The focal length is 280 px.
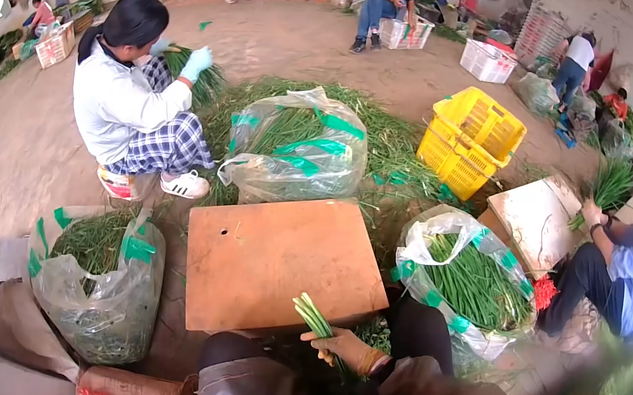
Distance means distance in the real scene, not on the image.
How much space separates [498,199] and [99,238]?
4.941ft

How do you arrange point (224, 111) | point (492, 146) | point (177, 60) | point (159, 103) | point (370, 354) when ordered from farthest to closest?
1. point (492, 146)
2. point (224, 111)
3. point (177, 60)
4. point (159, 103)
5. point (370, 354)

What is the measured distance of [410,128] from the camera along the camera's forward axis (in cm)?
169.6

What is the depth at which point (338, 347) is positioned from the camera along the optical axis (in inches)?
19.00

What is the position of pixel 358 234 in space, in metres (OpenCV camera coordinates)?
(0.119, 0.108, 0.798)

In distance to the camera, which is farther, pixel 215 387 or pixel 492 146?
pixel 492 146

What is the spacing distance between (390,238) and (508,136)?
1218 millimetres

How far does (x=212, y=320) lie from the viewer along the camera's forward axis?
60.0 cm

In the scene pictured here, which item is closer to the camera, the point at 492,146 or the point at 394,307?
the point at 394,307

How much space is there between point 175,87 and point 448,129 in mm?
1206

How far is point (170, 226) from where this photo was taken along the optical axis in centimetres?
106.4

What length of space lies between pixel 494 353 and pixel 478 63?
3211mm

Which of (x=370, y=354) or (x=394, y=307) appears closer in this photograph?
(x=370, y=354)

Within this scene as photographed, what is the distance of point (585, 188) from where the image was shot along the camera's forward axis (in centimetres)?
161.6

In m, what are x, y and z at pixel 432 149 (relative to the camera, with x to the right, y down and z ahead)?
(0.604, -0.246, 1.361)

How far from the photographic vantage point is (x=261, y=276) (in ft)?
2.321

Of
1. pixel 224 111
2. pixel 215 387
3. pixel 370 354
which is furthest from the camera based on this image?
pixel 224 111

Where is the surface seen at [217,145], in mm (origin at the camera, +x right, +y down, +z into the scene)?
(-500, -259, 1336)

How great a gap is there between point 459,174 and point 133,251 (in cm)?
144.9

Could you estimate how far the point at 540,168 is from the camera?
5.972 ft

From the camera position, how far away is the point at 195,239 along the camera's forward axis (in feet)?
2.376

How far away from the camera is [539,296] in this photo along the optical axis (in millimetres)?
772

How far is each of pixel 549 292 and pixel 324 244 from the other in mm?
900
